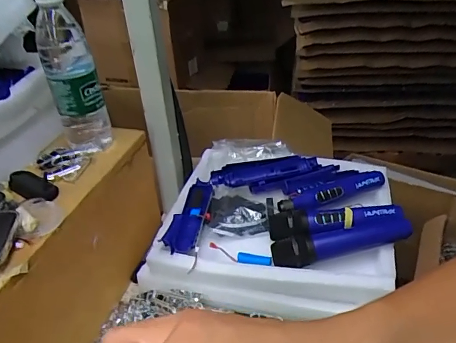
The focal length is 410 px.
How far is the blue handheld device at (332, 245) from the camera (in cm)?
59.5
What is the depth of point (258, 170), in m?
0.725
